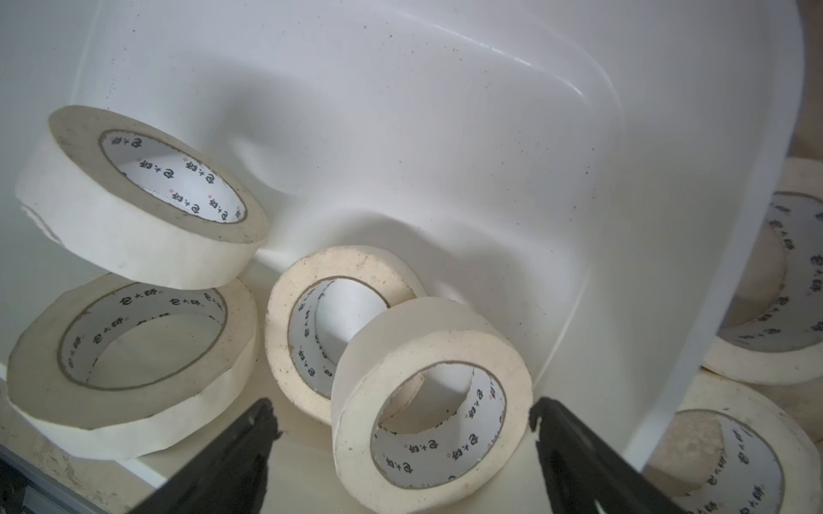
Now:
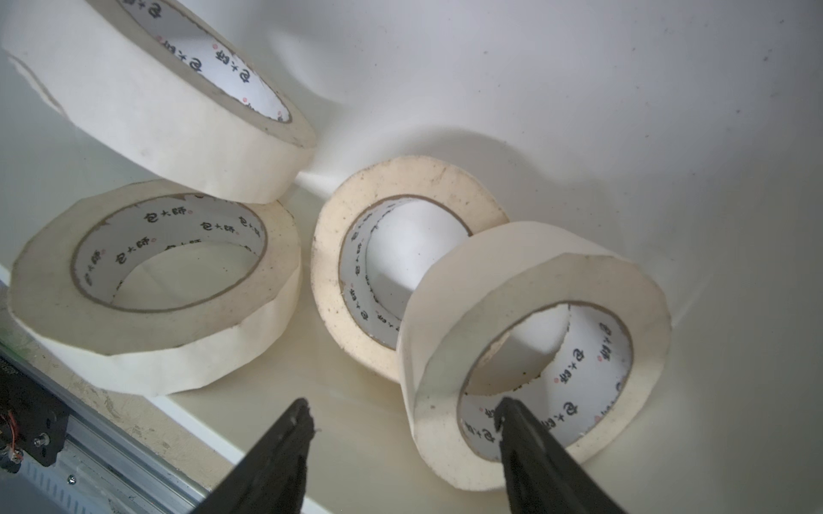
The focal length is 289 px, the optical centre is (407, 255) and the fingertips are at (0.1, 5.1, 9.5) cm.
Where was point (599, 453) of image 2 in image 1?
[497, 474]
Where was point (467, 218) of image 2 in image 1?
[384, 293]
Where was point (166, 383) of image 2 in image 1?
[136, 448]
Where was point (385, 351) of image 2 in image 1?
[327, 402]
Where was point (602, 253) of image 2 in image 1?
[462, 327]
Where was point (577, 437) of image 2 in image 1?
[475, 463]
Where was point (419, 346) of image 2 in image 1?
[338, 402]
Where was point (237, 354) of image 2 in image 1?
[199, 417]
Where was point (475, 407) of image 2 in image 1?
[399, 445]
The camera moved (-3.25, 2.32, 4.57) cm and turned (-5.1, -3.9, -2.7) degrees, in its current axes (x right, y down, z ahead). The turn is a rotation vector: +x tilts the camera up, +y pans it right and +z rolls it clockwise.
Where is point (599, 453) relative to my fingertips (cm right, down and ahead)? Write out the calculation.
Match in image 1: (497, 474)
Lens distortion: small
Corrected for the turn = (497, 474) rotated by (5.1, 3.9, 2.7) degrees = (503, 444)
Parallax in x = 503 - 599 = -96 px
Pixels from centre = 503 - 407 = 96 px
Depth = (focal length * move right - pixels from centre * move ahead) / parallax = (289 * (-3.25) - 96 * 4.57) / (-96) = (-939.25 - 438.72) / (-96) = -1377.97 / (-96) = 14.4 cm
Right of the camera: about 9.6 cm
Down from the camera: about 9.2 cm
From the fingertips = (right, down, depth) - fingertips = (9.6, 9.2, 14.4) - (0.1, 5.1, 9.5) = (9.5, 4.1, 4.9) cm
Between the fingers? no
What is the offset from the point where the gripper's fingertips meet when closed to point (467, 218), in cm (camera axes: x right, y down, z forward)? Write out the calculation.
Match in image 1: (384, 293)
Lens distortion: small
Corrected for the turn = (384, 293) rotated by (5.1, 3.9, 2.7) degrees = (403, 266)
Parallax in x = 403 - 467 = -64 px
Pixels from centre = 403 - 407 = -4 px
Depth = (focal length * move right - pixels from centre * move ahead) / parallax = (289 * (-3.25) - (-4) * 4.57) / (-64) = (-939.25 - (-18.28)) / (-64) = -920.97 / (-64) = 14.4 cm
Right of the camera = (x - centre x) * depth / focal length = (467 - 407) * 14.4 / 289 = 3.0 cm
Down from the camera = (y - centre y) * depth / focal length = (218 - 255) * 14.4 / 289 = -1.8 cm
From the fingertips = (right, down, depth) - fingertips = (3.0, -1.8, 14.4) - (0.1, 5.1, 9.5) = (2.9, -6.9, 4.9) cm
Between the fingers? no
